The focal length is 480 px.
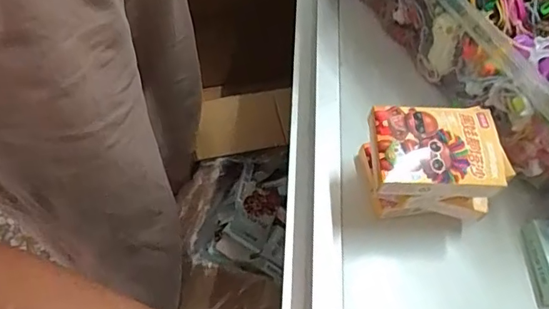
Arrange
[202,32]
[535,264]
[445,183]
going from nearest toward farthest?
[445,183] → [535,264] → [202,32]

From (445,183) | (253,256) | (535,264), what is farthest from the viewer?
(253,256)

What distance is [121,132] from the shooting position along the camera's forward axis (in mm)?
487

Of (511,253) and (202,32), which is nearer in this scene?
(511,253)

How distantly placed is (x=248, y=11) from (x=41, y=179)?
0.70 meters

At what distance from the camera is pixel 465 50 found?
42.8 centimetres

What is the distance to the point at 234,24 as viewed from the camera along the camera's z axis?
43.31 inches

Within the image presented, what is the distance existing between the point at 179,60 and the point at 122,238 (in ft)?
0.81

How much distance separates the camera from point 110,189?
1.715 feet

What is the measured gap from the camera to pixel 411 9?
1.557ft

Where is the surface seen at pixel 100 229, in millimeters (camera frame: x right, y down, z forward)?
(-201, 86, 561)

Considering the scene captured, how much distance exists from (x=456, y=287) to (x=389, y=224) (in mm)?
74

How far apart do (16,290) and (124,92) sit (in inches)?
8.28

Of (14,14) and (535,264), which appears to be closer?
(14,14)

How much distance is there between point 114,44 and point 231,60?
786 mm

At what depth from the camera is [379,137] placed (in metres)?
0.35

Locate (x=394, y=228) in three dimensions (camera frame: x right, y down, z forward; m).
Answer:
(0.103, 0.064, 0.417)

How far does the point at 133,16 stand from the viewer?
0.54 meters

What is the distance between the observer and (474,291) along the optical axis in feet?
1.32

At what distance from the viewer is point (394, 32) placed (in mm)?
519

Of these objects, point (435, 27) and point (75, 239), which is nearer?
point (435, 27)

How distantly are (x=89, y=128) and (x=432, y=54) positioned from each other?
1.081 feet

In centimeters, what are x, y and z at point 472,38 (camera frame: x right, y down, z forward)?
(17.0, -9.9, 41.6)
